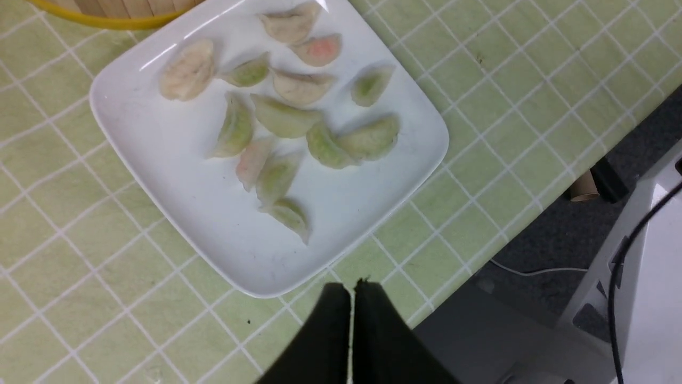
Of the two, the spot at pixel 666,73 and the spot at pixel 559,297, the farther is the spot at pixel 559,297.
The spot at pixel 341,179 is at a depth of 0.418 m.
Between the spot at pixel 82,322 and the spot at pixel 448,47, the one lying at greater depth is the spot at pixel 448,47.
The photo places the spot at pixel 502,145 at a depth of 0.459 m.
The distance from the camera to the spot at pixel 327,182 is 0.415 m.
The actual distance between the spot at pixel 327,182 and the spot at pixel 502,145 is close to 0.175 m.
